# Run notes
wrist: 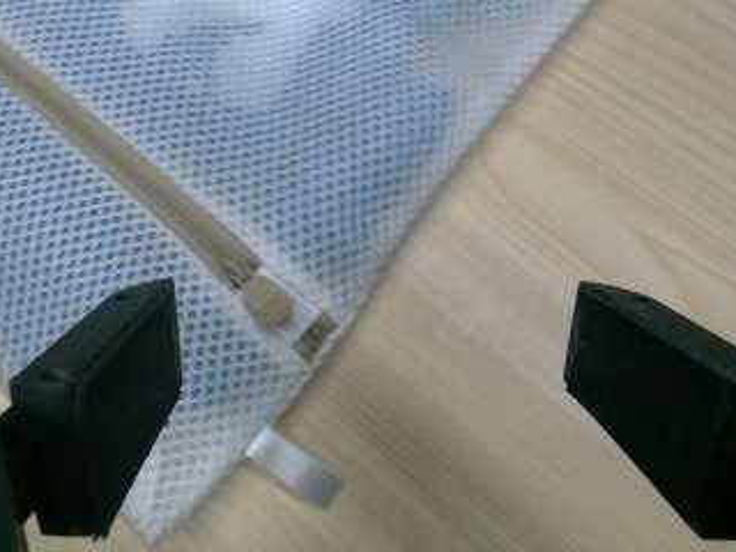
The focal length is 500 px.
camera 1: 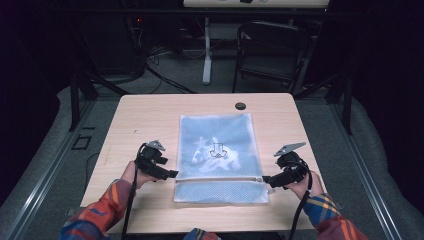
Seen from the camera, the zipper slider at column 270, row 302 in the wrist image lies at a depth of 16.0 cm.
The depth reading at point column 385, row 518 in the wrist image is 15.7 cm.
